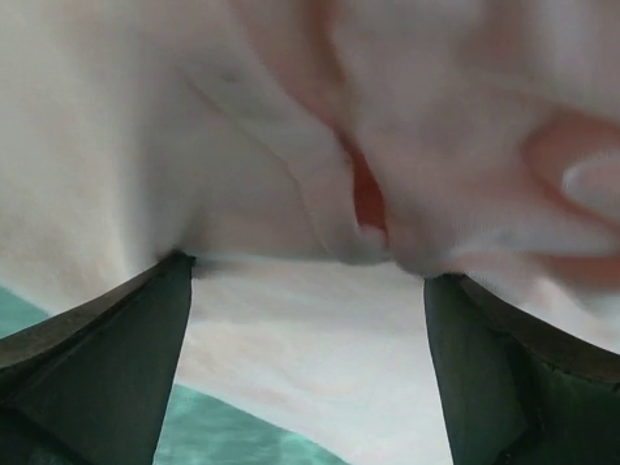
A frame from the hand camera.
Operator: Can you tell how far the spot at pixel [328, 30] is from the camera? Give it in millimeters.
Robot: 100 mm
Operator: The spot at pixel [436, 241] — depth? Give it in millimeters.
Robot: 128 mm
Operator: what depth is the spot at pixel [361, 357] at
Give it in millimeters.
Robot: 184 mm
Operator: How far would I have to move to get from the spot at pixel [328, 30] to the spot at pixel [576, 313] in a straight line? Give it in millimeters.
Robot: 109 mm
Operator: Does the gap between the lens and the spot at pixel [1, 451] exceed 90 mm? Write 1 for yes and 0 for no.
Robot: 0
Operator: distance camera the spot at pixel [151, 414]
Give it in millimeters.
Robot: 120 mm
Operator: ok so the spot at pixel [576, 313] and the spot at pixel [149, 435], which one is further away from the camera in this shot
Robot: the spot at pixel [576, 313]
